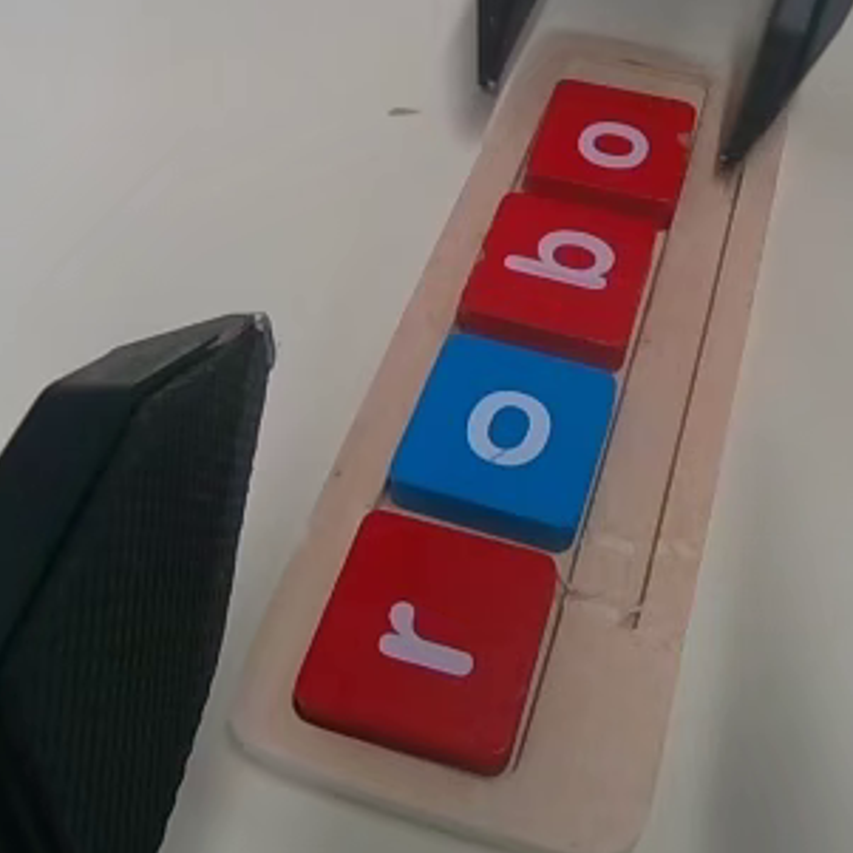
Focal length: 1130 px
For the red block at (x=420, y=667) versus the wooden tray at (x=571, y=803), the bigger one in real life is the wooden tray.
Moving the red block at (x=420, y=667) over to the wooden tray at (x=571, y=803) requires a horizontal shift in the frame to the right.
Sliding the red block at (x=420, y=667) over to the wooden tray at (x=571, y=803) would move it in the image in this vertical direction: down.
